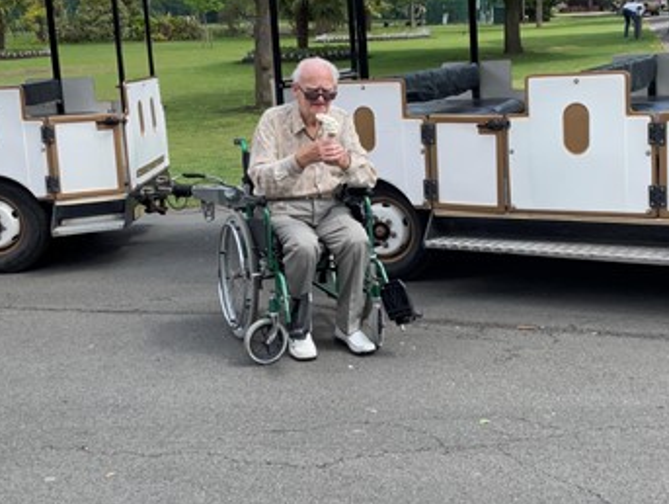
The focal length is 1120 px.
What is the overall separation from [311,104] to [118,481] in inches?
91.8

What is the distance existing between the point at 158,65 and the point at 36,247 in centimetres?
2852

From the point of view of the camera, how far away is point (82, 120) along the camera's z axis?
8.18m

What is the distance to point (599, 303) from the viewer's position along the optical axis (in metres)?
6.78

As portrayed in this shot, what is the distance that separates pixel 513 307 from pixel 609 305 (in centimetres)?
58

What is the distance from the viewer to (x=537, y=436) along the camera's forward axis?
15.6 ft

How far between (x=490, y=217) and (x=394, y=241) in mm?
732

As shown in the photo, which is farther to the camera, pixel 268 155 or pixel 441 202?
pixel 441 202

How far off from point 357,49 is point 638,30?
26632 mm

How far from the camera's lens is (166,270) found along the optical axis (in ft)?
27.0

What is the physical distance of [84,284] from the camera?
7.97 metres

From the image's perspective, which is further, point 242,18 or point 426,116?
point 242,18

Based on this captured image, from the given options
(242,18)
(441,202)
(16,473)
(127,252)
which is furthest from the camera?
(242,18)

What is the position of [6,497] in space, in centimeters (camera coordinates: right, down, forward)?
(-126, 94, 441)

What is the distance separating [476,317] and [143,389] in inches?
81.4

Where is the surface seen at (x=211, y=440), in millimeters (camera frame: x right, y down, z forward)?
(-527, 808, 4892)

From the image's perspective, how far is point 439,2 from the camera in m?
65.9

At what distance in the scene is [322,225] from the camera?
19.6 feet

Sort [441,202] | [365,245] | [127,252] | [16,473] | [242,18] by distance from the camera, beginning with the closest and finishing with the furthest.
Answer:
[16,473] → [365,245] → [441,202] → [127,252] → [242,18]

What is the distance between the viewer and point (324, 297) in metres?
7.16

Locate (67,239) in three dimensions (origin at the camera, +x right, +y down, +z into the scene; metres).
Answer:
(-2.27, -0.11, 9.64)

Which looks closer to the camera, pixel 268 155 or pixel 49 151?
pixel 268 155

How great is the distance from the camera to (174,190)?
7.39 meters
